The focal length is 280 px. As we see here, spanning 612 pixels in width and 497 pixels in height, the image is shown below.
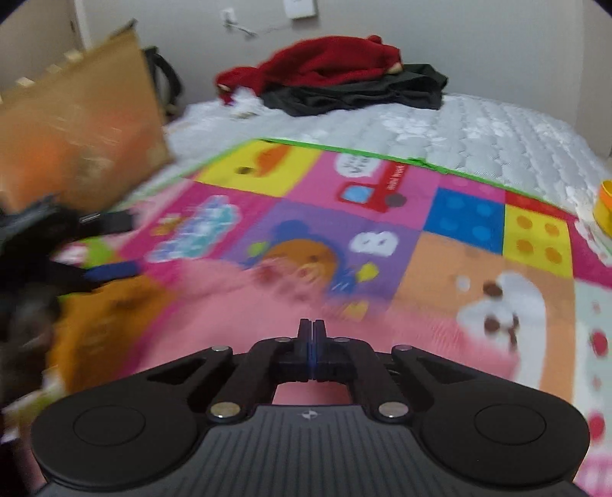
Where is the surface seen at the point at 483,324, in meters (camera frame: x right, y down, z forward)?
(0.158, 0.059, 0.220)

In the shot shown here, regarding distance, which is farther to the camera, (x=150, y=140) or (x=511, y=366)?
(x=150, y=140)

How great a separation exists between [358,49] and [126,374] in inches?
36.91

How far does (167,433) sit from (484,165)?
0.550 m

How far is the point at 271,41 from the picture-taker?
104.6 centimetres

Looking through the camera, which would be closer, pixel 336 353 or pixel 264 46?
pixel 336 353

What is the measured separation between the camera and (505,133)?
1.734 ft

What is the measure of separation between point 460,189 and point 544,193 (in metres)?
0.184

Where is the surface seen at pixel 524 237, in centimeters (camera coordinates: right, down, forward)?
(26.2, -2.6, 27.6)

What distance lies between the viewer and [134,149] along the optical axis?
497 mm

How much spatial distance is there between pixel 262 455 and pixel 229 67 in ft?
5.370

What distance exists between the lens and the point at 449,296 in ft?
0.815

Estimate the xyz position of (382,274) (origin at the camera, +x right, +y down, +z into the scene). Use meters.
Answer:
(0.074, 0.015, 0.281)

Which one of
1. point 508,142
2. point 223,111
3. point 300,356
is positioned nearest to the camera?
point 300,356

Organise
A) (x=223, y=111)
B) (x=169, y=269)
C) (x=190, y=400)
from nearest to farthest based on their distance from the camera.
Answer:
(x=190, y=400) < (x=169, y=269) < (x=223, y=111)

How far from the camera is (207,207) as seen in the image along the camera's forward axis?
42.1 centimetres

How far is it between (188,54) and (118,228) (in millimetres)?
1656

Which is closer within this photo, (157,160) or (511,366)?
(511,366)

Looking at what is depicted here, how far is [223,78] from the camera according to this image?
882mm

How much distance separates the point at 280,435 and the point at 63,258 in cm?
57.2

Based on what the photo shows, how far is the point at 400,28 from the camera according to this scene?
0.791 m

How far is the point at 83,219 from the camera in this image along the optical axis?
0.519 ft

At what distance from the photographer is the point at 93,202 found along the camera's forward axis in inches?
17.76
